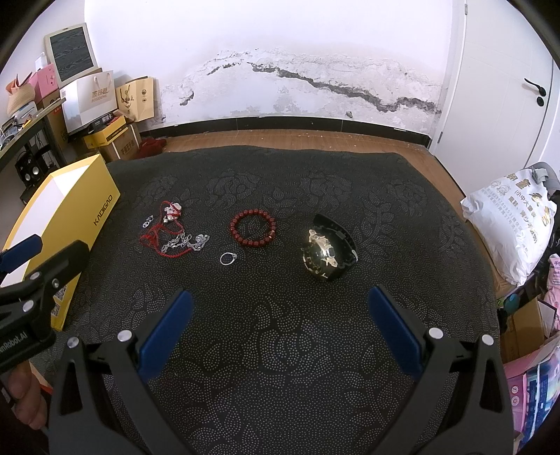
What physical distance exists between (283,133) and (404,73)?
1.057m

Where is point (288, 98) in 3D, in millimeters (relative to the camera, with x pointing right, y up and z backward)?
(54, 933, -1320)

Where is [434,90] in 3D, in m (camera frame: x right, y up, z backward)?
(1.188, 1.081, -1.080)

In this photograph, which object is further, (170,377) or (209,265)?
(209,265)

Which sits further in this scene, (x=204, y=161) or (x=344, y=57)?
(x=344, y=57)

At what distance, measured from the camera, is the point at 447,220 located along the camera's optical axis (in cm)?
31.6

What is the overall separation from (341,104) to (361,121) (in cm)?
21.0

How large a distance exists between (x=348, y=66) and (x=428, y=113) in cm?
76.1

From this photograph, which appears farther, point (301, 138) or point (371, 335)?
point (301, 138)

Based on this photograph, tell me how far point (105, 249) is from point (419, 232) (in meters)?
0.524

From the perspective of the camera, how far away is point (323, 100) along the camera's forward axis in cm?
131.7

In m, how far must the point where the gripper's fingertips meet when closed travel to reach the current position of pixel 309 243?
0.118

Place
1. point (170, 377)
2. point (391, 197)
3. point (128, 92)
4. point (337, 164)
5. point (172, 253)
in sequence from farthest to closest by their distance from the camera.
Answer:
1. point (128, 92)
2. point (337, 164)
3. point (391, 197)
4. point (172, 253)
5. point (170, 377)

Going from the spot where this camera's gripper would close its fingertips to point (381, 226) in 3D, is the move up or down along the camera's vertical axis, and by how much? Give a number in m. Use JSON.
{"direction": "up", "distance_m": 0.042}

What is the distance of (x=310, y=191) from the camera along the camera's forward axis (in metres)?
0.352

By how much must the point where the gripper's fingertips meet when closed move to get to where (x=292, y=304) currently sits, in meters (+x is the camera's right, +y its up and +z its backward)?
(0.012, -0.047, -0.102)

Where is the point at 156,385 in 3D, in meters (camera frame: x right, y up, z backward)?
(-0.137, -0.170, -0.159)

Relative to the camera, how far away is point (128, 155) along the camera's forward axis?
121.1 cm

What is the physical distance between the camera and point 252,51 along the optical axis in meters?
1.050

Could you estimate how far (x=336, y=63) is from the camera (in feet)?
3.589

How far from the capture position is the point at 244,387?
0.556ft

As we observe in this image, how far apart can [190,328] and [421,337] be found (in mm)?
224

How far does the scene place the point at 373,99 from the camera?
126.5cm

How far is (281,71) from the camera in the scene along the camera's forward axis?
1171 mm

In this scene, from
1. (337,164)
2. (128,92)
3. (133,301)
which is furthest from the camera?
(128,92)

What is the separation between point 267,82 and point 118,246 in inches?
56.21

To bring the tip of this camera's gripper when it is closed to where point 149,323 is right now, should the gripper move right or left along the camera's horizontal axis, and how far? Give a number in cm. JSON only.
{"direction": "left", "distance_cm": 5.7}
